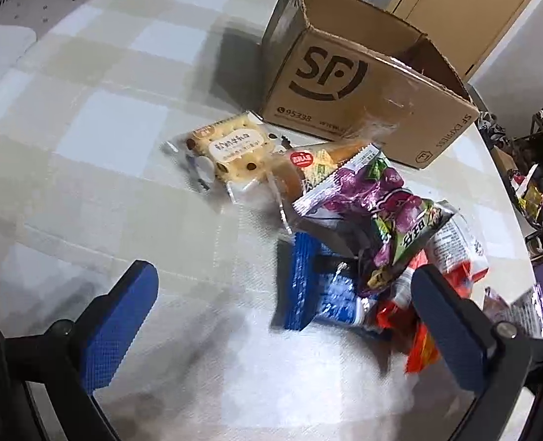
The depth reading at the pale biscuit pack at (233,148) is 24 cm.
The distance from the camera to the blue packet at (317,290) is 20 cm.
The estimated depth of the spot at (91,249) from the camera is 18 cm.
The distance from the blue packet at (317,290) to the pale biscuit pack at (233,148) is 13 cm.
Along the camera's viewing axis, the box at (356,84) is 24 cm out.
